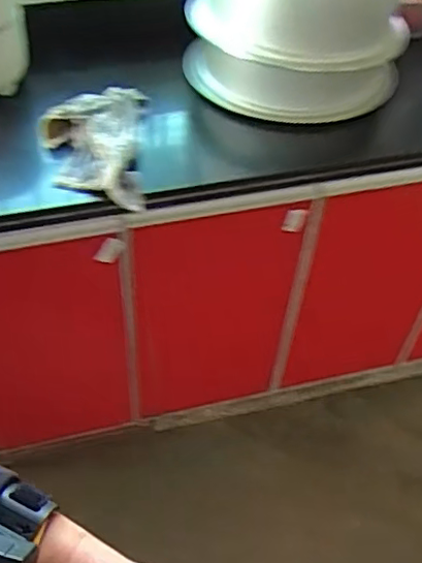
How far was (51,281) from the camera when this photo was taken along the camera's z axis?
3.601 ft

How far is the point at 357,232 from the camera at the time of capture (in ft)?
4.053

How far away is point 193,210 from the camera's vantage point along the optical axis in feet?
3.453

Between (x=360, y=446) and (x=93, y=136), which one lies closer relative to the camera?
(x=93, y=136)

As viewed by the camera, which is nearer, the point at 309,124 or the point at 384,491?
the point at 309,124

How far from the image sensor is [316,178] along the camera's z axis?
3.498ft

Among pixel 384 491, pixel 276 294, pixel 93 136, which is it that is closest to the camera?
pixel 93 136

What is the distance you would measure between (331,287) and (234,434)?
44.9 cm

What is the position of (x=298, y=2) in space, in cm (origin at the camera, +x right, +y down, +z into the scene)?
(13.4, -42.5, 103.4)

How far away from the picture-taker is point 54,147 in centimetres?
109.0

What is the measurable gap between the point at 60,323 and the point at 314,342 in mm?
599

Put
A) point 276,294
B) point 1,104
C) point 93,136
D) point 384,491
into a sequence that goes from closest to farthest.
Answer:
1. point 93,136
2. point 1,104
3. point 276,294
4. point 384,491

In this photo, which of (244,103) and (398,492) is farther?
(398,492)

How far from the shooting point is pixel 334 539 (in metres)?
1.345

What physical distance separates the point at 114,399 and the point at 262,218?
0.559 m

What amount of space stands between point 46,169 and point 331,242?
0.554 meters

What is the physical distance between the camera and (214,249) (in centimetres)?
116.0

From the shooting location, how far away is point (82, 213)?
0.984 m

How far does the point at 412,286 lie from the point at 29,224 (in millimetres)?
834

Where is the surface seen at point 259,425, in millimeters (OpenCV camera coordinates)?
(129, 380, 1615)

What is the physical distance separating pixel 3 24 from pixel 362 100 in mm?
625

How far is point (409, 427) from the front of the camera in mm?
1571

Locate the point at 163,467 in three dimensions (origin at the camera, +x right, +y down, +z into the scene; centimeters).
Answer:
(-11.2, 44.2, 142.9)
